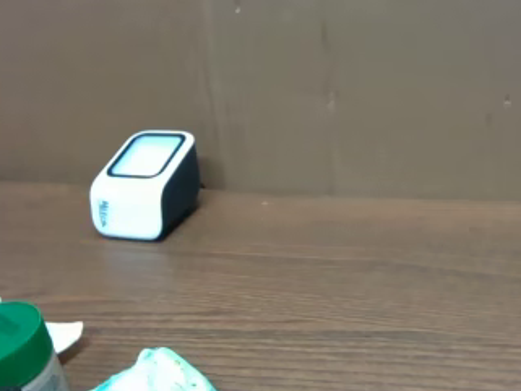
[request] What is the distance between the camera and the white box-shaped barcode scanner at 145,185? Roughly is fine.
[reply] The white box-shaped barcode scanner at 145,185 sits 56 cm from the camera.
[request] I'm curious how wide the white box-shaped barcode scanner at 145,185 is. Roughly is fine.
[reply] The white box-shaped barcode scanner at 145,185 is roughly 12 cm across.
